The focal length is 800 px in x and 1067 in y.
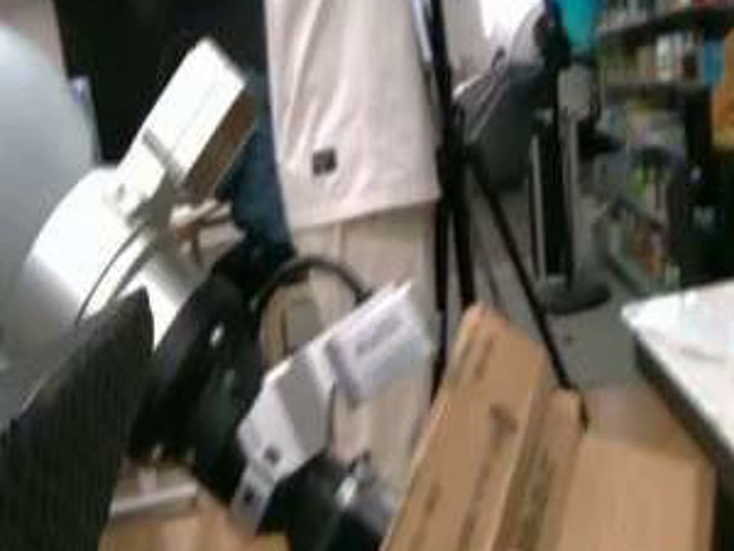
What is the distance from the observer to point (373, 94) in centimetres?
135.5

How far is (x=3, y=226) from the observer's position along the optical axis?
0.317 meters

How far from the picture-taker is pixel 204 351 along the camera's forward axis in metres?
0.304

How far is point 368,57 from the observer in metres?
1.351

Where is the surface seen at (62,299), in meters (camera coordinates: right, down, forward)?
(-0.118, 0.008, 0.316)

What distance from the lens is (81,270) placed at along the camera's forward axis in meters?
0.315

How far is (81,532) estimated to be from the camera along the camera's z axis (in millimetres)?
97

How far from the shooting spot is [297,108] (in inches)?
54.81

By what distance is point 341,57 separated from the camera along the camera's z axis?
135.3 cm

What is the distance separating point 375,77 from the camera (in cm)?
135.4

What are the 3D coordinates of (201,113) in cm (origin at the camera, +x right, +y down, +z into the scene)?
(-6.5, -4.8, 32.1)

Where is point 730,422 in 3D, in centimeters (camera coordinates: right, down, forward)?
(25.8, 7.8, 54.3)
